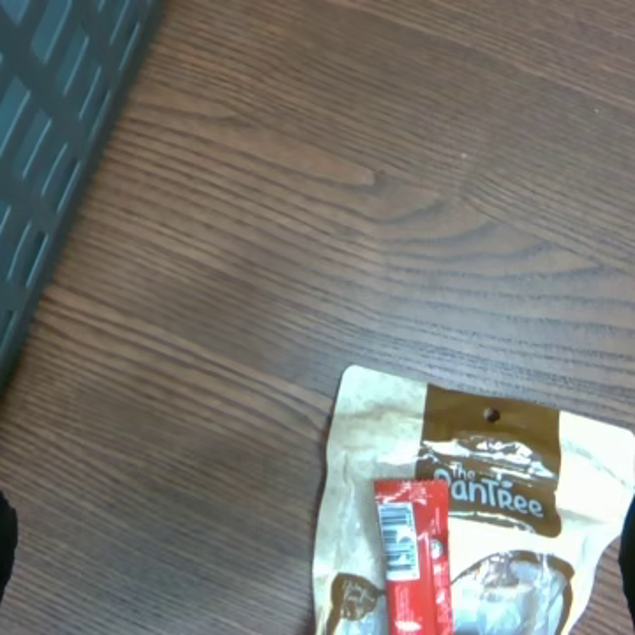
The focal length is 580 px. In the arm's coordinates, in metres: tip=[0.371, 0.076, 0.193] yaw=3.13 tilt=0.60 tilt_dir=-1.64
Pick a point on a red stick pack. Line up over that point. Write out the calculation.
Red stick pack: pixel (410, 500)
Going straight down, the gripper lands at: (292, 442)
Error right in the picture ≈ 0.054 m
Error up in the picture ≈ -0.023 m
Picture right, in the arm's axes = (cos(yaw), sin(yaw)) = (cos(3.13), sin(3.13)) = (-1.000, 0.012)
Picture up, in the arm's axes = (-sin(yaw), cos(yaw)) = (-0.012, -1.000)
Move = error right × picture right + error up × picture up = 0.054 × (-1.000, 0.012) + (-0.023) × (-0.012, -1.000) = (-0.054, 0.024) m
New position = tip + move = (0.371, 0.076) + (-0.054, 0.024) = (0.317, 0.100) m
Distance to move = √((-0.054)² + 0.024²) = 0.059 m
Already lined up (within 0.02 m)? 0.059 ≥ 0.02, so no
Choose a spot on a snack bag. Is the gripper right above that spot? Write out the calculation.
Snack bag: pixel (537, 466)
Going straight down, the gripper lands at: (292, 442)
Error right in the picture ≈ 0.119 m
Error up in the picture ≈ -0.010 m
Picture right, in the arm's axes = (cos(yaw), sin(yaw)) = (cos(3.13), sin(3.13)) = (-1.000, 0.012)
Picture up, in the arm's axes = (-sin(yaw), cos(yaw)) = (-0.012, -1.000)
Move = error right × picture right + error up × picture up = 0.119 × (-1.000, 0.012) + (-0.010) × (-0.012, -1.000) = (-0.119, 0.011) m
New position = tip + move = (0.371, 0.076) + (-0.119, 0.011) = (0.252, 0.087) m
Distance to move = √((-0.119)² + 0.011²) = 0.120 m
Lined up (within 0.02 m)? 0.120 ≥ 0.02, so no
